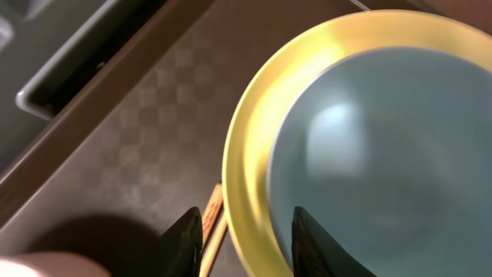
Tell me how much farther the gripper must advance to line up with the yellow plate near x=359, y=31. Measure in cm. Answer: Approximately 8.0 cm.
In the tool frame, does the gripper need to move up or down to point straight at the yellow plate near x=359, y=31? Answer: It's up in the gripper's frame.
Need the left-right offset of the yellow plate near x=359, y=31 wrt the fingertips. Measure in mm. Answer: Best guess: 65 mm to the right.
